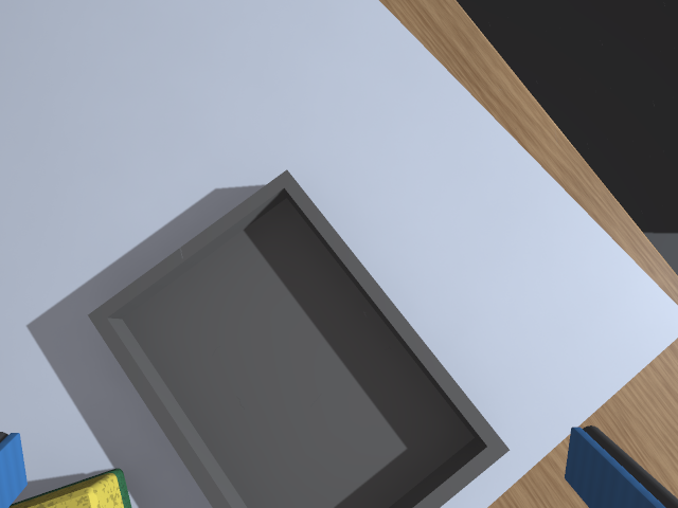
Measure the straight-line distance from the tray at x=292, y=369 to the surface at x=378, y=495. In centimetres, please. Answer in JSON.
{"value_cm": 6.7}
How far off is the surface at x=197, y=424 from whoever took this picture in centimetres? Answer in JSON.
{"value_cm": 20.3}
For this image, determine the depth of the tray at x=292, y=369. In centimetres, please. Answer in JSON.
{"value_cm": 20.9}
The surface at x=378, y=495 — depth in centimetres? Answer in JSON.
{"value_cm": 20.2}
